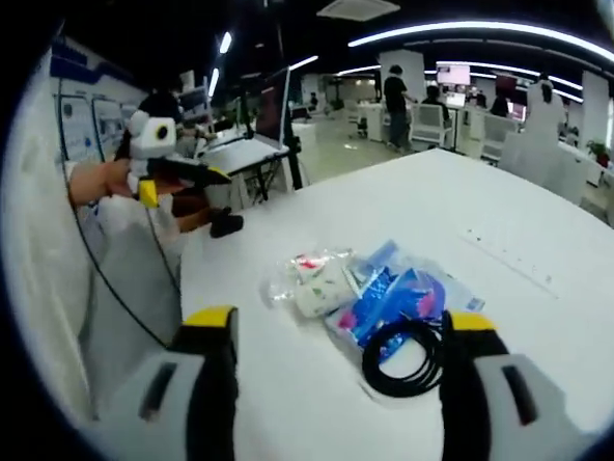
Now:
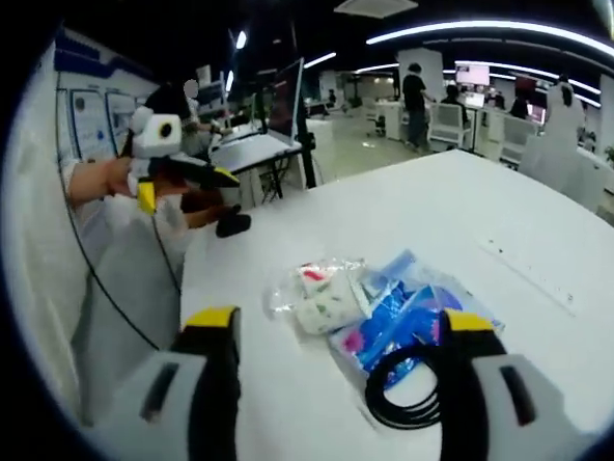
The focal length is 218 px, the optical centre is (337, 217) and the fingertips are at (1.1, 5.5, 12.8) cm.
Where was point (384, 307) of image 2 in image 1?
[372, 290]
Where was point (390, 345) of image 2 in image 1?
[380, 322]
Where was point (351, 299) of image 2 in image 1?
[343, 282]
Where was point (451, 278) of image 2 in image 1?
[433, 264]
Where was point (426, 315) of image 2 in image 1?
[411, 294]
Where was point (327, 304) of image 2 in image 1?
[322, 287]
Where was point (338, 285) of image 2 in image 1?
[331, 270]
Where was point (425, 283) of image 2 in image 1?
[408, 268]
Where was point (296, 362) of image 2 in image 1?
[295, 344]
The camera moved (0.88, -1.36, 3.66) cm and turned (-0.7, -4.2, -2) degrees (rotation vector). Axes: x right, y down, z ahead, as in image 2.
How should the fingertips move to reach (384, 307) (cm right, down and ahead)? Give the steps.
Same point in image 1: (372, 290)
Lens distortion: too large to triangulate
Estimated depth: about 27.3 cm
Right of the camera: about 6.4 cm
Down from the camera: about 12.3 cm
From the fingertips = (right, down, depth) - fingertips = (6.4, 12.3, 27.3) - (1.1, 5.5, 12.8) = (5.3, 6.8, 14.5) cm
Between the fingers? no
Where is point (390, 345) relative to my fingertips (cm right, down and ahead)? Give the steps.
Same point in image 1: (380, 322)
Lens distortion: too large to triangulate
Estimated depth: about 22.0 cm
Right of the camera: about 6.3 cm
Down from the camera: about 15.1 cm
From the fingertips = (right, down, depth) - fingertips = (6.3, 15.1, 22.0) - (1.1, 5.5, 12.8) = (5.2, 9.6, 9.2) cm
Between the fingers? no
